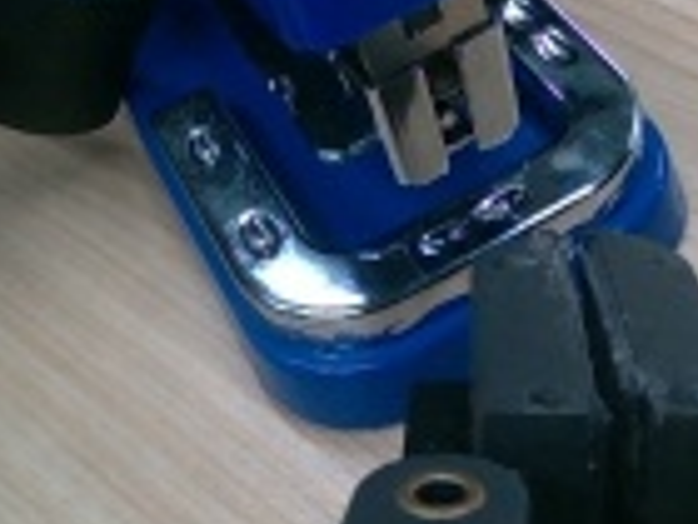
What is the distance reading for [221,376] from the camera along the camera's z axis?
0.454ft

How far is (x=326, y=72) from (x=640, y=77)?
0.162 ft

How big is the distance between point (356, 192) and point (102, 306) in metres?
0.041

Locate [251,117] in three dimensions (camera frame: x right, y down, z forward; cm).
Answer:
(-1.2, -1.8, 14.1)

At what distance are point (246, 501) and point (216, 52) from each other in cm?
6.1

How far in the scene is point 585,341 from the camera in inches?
3.32

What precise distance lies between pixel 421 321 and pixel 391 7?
0.042 m

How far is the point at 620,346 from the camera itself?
8.0 centimetres

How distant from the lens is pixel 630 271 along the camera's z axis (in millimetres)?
89

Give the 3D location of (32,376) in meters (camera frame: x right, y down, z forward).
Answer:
(-0.040, 0.015, 0.146)

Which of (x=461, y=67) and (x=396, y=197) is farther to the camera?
(x=396, y=197)

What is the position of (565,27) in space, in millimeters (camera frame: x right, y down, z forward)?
(28, -30, 137)

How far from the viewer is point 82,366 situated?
145 mm

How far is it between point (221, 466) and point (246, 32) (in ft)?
0.182

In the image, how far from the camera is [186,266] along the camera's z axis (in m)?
0.151

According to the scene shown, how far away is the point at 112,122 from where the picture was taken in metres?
0.172

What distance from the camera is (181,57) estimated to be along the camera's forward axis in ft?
0.504

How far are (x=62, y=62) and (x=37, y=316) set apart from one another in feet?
0.112

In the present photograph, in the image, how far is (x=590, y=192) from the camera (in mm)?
123

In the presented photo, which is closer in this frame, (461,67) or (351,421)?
(461,67)
